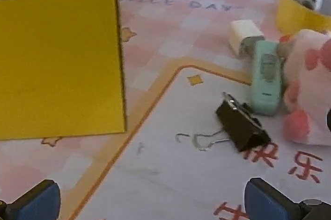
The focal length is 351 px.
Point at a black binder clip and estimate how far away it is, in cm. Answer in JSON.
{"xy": [240, 126], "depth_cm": 24.8}
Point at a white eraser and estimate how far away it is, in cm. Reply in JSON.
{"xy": [246, 34], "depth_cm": 31.5}
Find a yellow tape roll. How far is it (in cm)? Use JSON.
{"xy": [311, 11], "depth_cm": 32.1}
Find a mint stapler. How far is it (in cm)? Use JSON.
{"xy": [267, 77], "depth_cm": 27.7}
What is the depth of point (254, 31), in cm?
31.8
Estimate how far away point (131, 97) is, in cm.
28.9
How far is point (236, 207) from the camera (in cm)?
21.6
